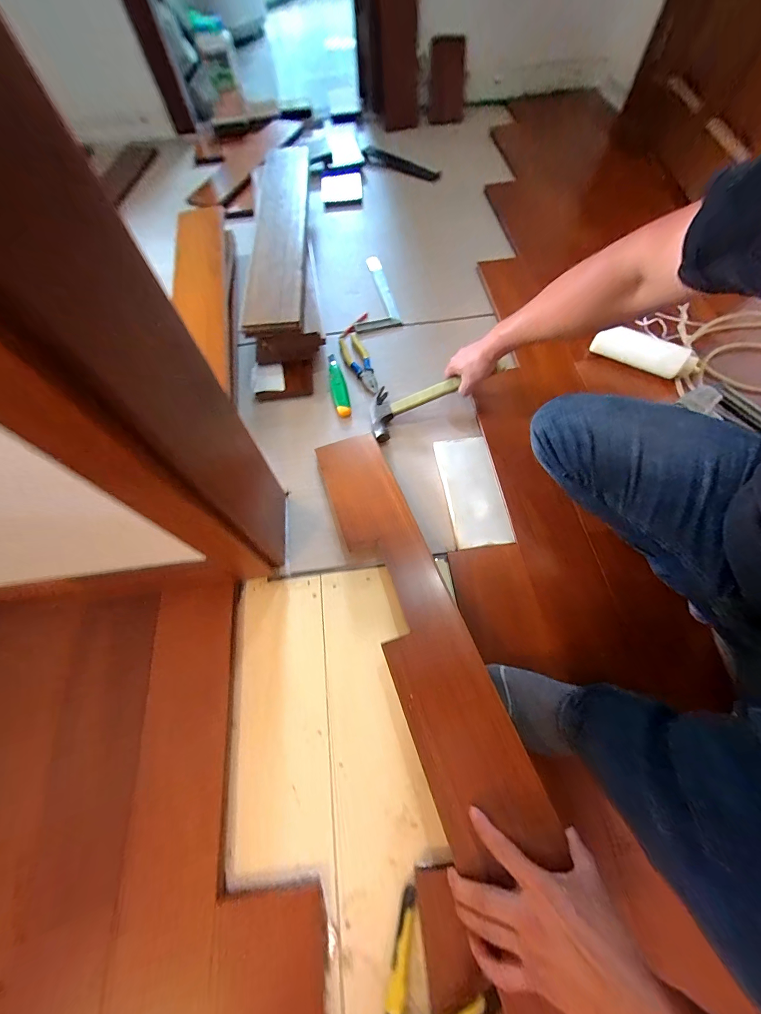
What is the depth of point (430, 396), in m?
0.726
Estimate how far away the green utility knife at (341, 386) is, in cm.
79.3
